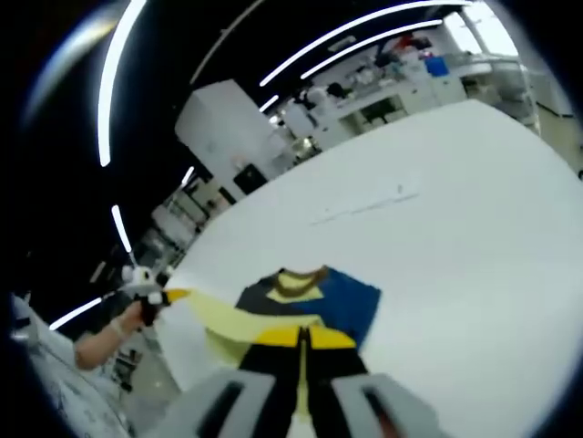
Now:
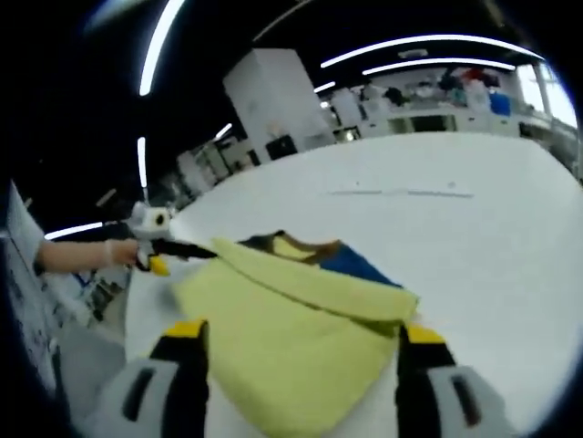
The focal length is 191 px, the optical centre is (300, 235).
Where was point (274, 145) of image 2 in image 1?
[241, 177]
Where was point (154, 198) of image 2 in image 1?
[141, 258]
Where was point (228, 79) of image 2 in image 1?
[179, 128]
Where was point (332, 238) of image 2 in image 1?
[320, 264]
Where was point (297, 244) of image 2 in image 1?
[297, 275]
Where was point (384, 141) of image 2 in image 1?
[340, 152]
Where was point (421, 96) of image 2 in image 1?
[362, 82]
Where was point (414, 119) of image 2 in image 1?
[363, 110]
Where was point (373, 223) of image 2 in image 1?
[347, 242]
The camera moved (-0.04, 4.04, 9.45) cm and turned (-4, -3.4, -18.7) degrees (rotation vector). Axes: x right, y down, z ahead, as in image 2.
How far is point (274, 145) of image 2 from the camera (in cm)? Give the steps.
Same point in image 1: (241, 177)
Lens distortion: too large to triangulate
Depth by eye ≈ 250.0 cm
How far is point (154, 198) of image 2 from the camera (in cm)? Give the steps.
Same point in image 1: (141, 258)
Lens distortion: too large to triangulate
Depth by eye ≈ 430.3 cm
